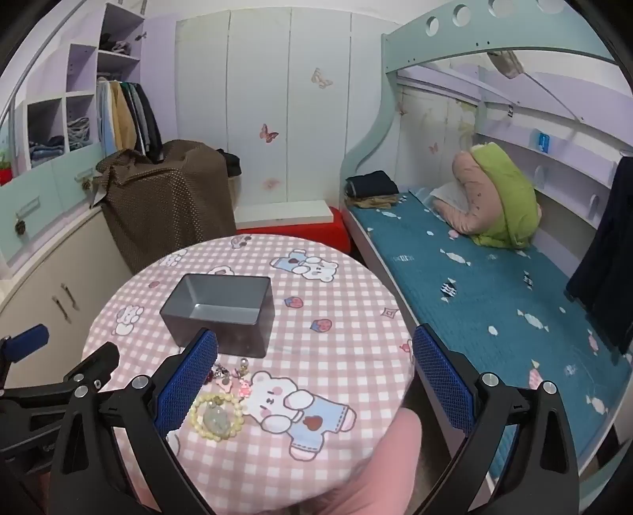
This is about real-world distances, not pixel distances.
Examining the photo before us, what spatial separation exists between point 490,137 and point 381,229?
4.152 feet

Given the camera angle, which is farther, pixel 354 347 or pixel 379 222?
pixel 379 222

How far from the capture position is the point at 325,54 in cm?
115.6

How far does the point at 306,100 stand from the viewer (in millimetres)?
1337

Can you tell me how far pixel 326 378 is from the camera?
0.932 feet

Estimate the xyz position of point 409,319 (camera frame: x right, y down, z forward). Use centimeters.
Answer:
(34.4, 19.9, 80.2)

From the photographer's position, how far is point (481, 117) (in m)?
1.375

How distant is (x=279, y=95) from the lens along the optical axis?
1298mm

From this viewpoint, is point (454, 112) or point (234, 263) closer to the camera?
point (234, 263)

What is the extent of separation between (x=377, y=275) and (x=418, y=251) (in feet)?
0.760

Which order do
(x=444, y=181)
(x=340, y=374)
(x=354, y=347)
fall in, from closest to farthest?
1. (x=340, y=374)
2. (x=354, y=347)
3. (x=444, y=181)

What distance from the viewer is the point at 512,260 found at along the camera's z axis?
3.318ft

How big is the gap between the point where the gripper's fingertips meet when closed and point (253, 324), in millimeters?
162

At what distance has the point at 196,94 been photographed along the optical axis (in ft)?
3.881

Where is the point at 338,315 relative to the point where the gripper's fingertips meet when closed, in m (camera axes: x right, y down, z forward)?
(0.040, 0.045, 0.246)

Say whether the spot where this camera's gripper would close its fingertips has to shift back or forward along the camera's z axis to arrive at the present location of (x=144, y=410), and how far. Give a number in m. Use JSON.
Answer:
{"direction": "back", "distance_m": 0.080}

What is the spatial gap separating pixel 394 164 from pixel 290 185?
2.556 ft

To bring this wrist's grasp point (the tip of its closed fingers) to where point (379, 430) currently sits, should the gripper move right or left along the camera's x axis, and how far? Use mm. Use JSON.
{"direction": "right", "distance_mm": 73}

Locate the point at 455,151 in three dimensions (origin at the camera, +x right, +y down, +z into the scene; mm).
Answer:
(1168, -906, 1591)

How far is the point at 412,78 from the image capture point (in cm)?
122.4

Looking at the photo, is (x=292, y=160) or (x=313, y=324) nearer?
(x=313, y=324)

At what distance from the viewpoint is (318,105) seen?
1.368 meters

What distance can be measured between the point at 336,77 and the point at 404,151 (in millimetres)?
732

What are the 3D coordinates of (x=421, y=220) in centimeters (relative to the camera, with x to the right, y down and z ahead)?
(66.4, -26.1, 137.1)

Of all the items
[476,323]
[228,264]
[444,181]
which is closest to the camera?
[228,264]

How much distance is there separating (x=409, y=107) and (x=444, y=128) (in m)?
0.348

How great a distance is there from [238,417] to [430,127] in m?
1.986
